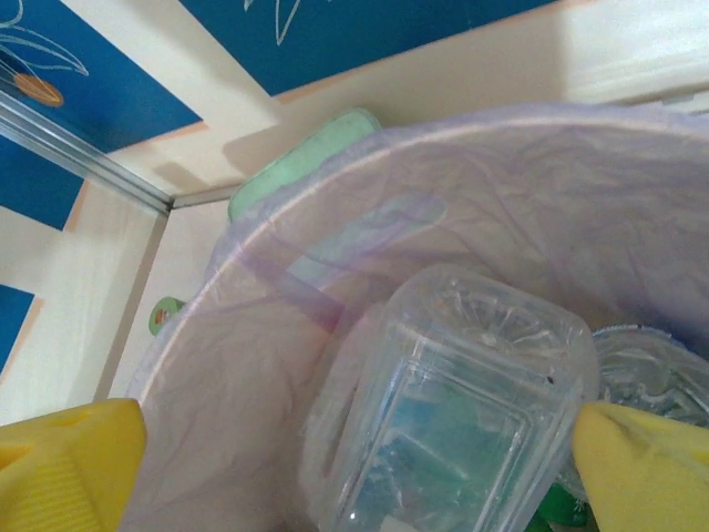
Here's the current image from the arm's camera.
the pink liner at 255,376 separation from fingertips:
14 centimeters.
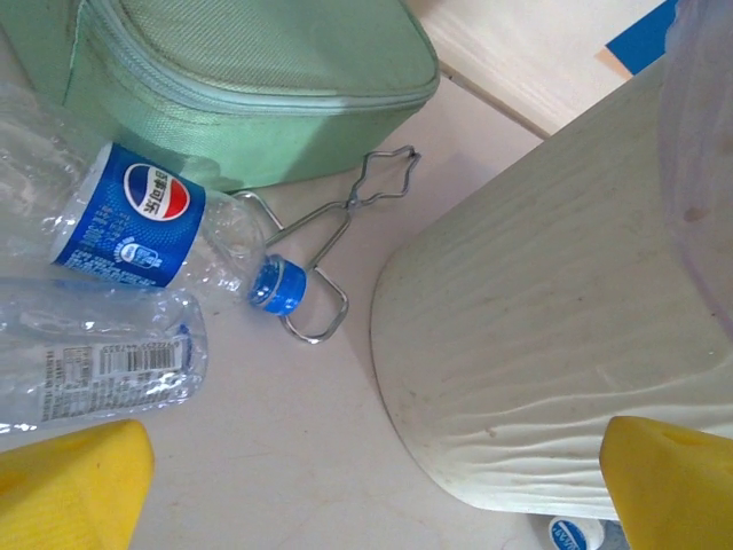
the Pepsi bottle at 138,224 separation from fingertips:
14 centimeters.
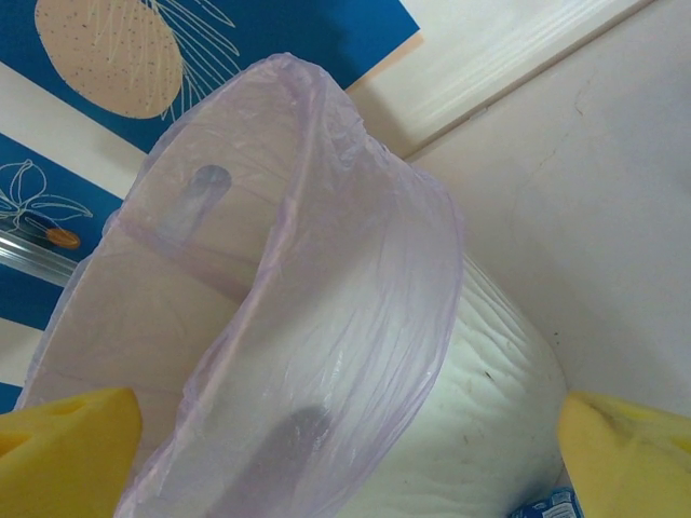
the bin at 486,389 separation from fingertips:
15 centimeters.
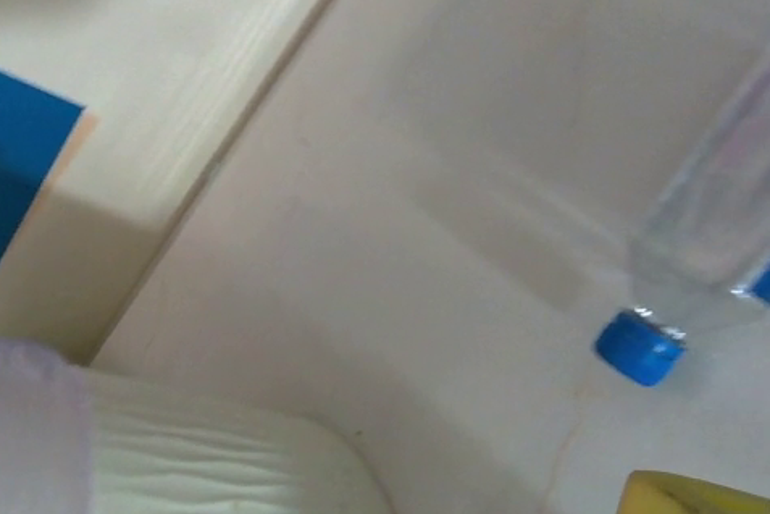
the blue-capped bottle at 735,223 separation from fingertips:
28 centimeters.
